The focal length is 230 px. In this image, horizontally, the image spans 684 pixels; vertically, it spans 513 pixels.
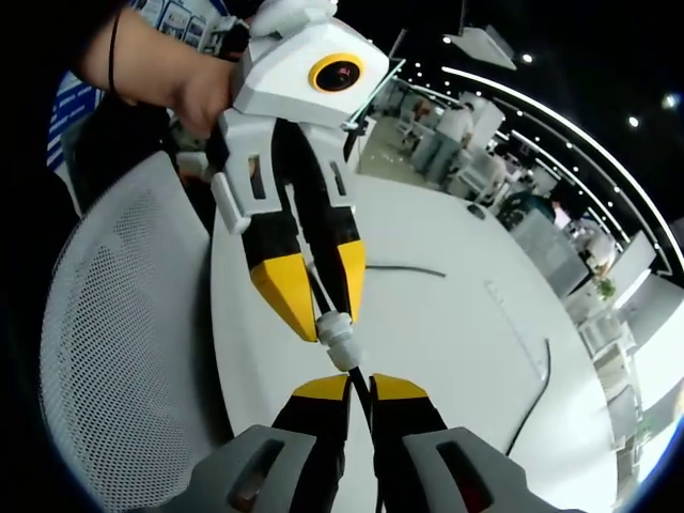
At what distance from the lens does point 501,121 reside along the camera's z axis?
356.9 centimetres

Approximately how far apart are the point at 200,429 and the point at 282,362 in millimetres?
129

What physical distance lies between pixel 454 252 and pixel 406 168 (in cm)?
328.0

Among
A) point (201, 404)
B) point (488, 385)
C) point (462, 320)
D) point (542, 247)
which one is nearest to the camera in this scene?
point (201, 404)

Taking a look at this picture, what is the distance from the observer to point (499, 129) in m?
3.87

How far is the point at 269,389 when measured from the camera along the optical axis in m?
0.20

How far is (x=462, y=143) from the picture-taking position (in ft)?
8.94

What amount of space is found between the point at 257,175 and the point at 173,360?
21.4 cm

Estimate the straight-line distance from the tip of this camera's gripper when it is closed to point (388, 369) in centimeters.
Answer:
16.8

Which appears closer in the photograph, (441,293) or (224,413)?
(224,413)

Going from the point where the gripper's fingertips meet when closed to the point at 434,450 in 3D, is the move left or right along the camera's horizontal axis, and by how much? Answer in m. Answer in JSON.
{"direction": "right", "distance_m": 0.018}

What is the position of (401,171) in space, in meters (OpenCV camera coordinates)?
(0.739, -1.418, 3.148)

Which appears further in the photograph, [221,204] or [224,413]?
[224,413]

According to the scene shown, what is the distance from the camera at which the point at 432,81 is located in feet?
13.10

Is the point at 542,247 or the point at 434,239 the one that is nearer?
the point at 434,239

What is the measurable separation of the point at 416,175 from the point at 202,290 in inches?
140.26

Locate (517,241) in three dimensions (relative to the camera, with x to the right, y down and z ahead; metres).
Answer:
(0.824, -0.123, 0.903)

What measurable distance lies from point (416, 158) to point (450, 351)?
3.73 meters

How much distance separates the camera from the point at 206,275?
0.920 feet

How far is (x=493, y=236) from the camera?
0.78 m

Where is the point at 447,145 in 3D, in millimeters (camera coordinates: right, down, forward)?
(1407, -1774, 2801)

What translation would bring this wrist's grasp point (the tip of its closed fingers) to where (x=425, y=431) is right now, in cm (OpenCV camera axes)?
(1.9, -0.9, -7.0)

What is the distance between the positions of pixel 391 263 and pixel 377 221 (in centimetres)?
12.9

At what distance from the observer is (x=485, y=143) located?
3.95m

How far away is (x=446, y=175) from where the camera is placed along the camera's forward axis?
315.2cm

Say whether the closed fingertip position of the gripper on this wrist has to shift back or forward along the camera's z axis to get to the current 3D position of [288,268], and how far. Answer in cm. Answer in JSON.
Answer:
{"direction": "back", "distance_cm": 2.3}

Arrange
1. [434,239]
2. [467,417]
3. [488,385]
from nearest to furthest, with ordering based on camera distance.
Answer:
[467,417], [488,385], [434,239]
